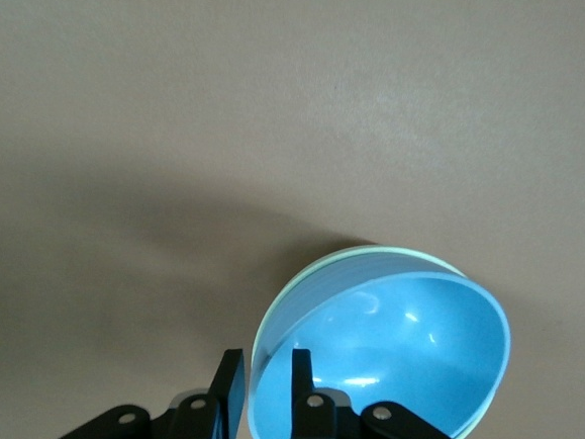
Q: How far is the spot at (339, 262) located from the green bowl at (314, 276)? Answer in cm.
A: 1.5
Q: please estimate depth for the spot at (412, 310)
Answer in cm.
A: 24.1
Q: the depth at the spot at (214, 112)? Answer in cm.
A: 23.2
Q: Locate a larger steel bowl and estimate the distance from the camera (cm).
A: Not found
